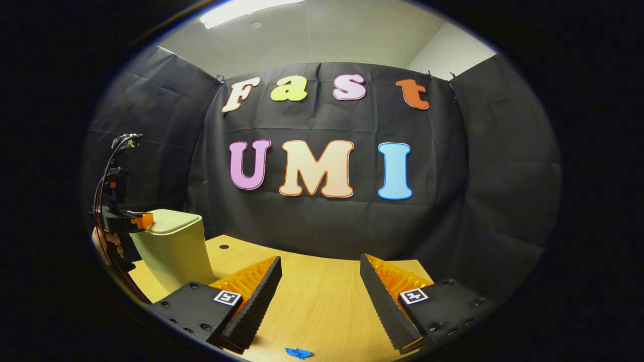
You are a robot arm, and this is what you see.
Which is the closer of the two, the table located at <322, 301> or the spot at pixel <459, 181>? The table located at <322, 301> is in front.
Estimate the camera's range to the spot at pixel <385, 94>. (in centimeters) Depth: 70.4 cm.
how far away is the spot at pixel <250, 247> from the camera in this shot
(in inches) 30.2 in from the camera.
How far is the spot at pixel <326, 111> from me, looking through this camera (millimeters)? I'd estimate 767 mm.
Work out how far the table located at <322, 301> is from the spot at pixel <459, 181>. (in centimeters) Around 83.3 cm.
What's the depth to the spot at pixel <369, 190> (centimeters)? Roughly 68.6 cm.
